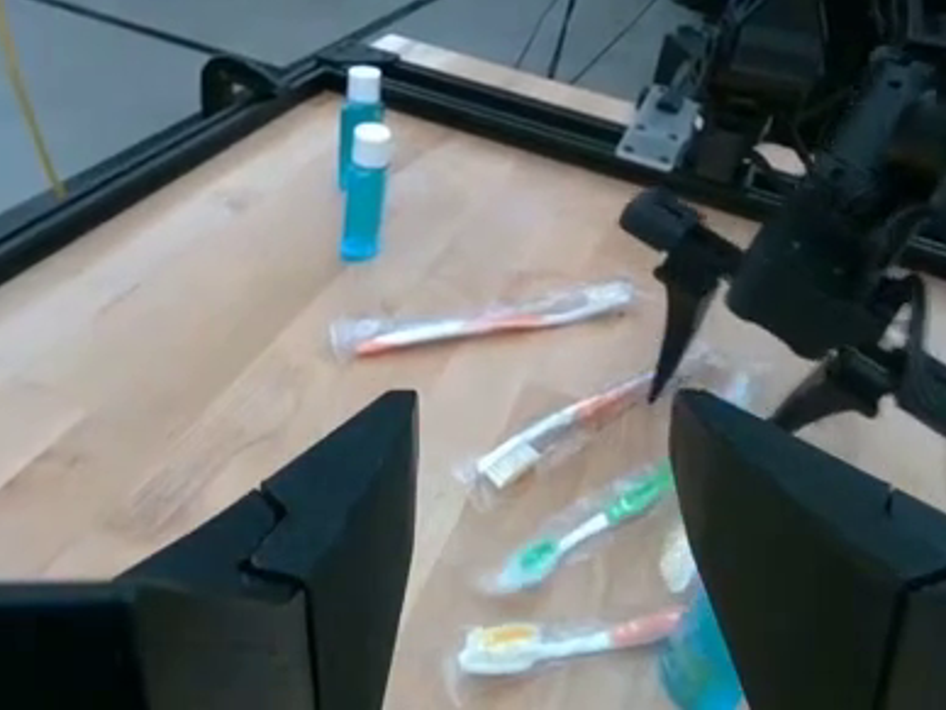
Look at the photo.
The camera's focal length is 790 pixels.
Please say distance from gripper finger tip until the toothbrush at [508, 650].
25.0 centimetres
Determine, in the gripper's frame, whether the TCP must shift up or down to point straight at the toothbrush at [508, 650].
down
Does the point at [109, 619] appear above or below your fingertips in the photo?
below
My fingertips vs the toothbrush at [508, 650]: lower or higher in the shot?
higher
